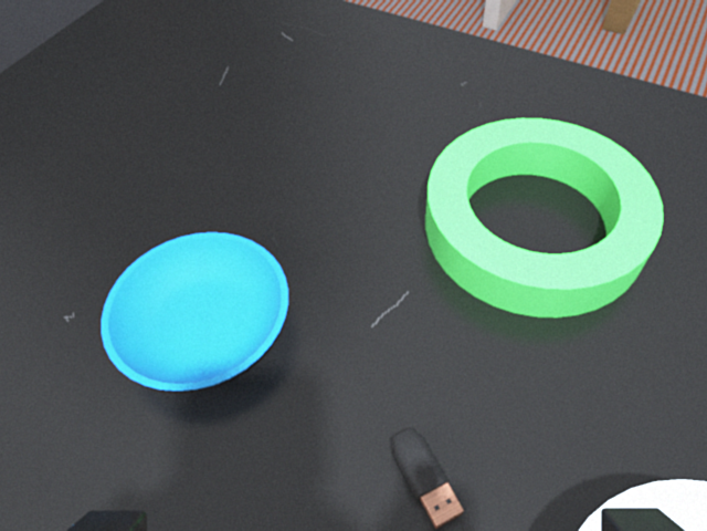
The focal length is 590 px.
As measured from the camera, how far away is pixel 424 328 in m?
0.28

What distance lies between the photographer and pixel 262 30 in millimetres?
432

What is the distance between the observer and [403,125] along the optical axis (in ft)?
1.19

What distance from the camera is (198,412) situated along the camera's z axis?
0.26 metres

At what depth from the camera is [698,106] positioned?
0.36m

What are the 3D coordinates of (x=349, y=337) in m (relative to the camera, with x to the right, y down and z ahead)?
(-0.002, 0.034, 0.278)

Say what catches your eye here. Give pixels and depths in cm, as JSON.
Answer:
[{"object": "bowl", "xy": [194, 311], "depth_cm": 28.6}, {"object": "USB stick", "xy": [425, 476], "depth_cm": 22.9}]

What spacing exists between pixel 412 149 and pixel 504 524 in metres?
0.21

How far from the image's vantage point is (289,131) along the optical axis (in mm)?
366

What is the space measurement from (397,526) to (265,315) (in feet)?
0.36

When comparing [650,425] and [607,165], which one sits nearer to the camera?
[650,425]

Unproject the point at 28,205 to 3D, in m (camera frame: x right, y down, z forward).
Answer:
(-0.184, -0.034, 0.339)

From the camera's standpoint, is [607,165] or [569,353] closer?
[569,353]

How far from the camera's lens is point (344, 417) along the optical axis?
0.26m

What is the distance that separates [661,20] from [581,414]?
1862mm

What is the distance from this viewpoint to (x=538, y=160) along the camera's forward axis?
32.5 centimetres

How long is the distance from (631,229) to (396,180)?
127 mm

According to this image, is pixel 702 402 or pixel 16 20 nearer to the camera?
pixel 702 402
